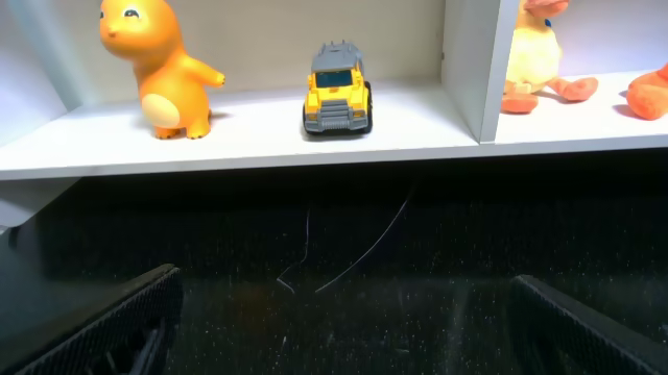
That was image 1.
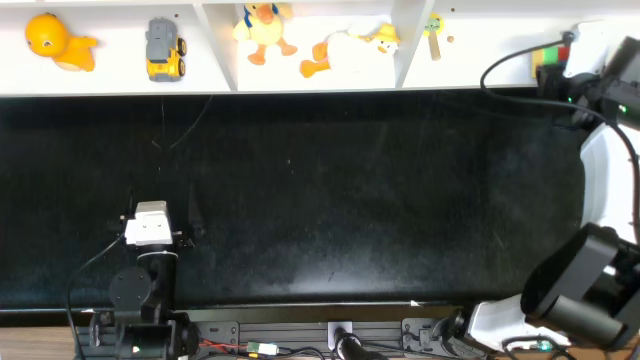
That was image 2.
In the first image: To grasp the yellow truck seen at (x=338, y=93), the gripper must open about 5.7 centimetres.
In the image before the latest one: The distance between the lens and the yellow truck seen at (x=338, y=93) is 29.6 centimetres.
